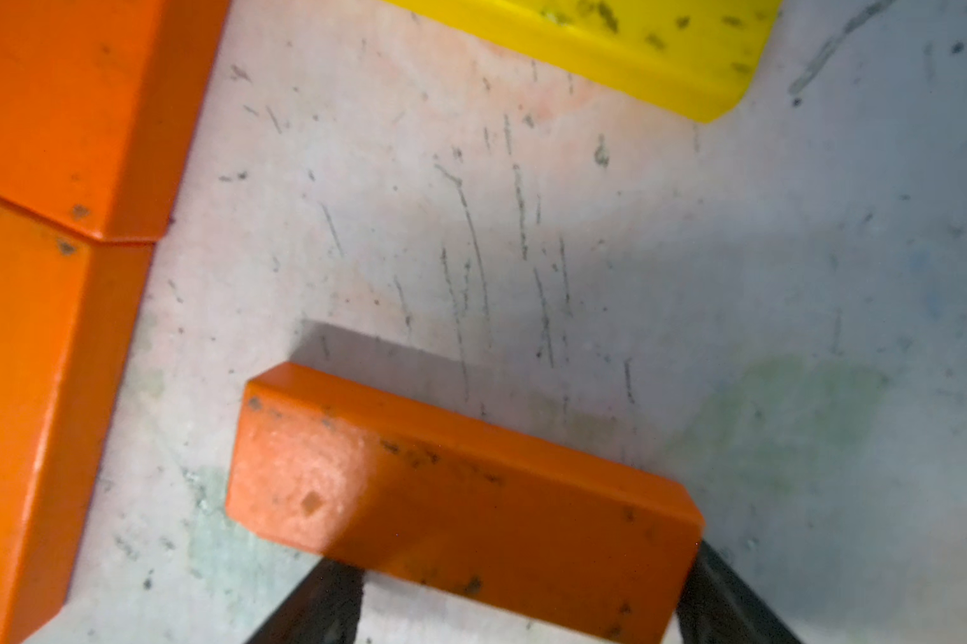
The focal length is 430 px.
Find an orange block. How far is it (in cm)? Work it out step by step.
Pixel: (455, 503)
Opposite edges: (236, 438), (687, 576)
Size in the image = sqrt((687 - 236)**2 + (576 - 438)**2) = 472 px
Actual size ~ 8.6 cm
Depth = focal length * actual size / size in the image = 430 * 8.6 / 472 = 7.8 cm
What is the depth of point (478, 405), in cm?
9.3
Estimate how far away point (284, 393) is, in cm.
7.8
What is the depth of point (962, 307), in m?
0.085
